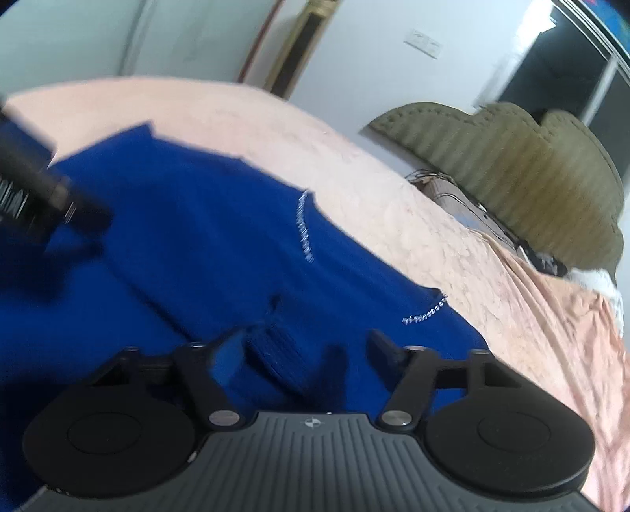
(1) How distant is the spot at (545, 374) from the ribbed cuff seen at (276, 355)?
Solution: 41.5 cm
(2) what is distance of the ribbed cuff seen at (276, 355) to the camera
Solution: 15.1 cm
(3) Camera-to-spot at (69, 325) range?
Solution: 10.8 cm
(4) Work out how far the spot at (139, 258) is from the spot at (394, 22).
Solution: 152.1 cm
(5) farther from camera: the spot at (153, 104) or the spot at (556, 190)?
Solution: The spot at (556, 190)
(6) Who's closer to the camera, the spot at (512, 92) or the spot at (545, 374)?
Solution: The spot at (545, 374)
(7) Are the camera and the spot at (139, 258) more than 30 cm apart?
Solution: No
(8) From the camera's point of view, is the spot at (394, 22) more than 40 cm away?
Solution: Yes
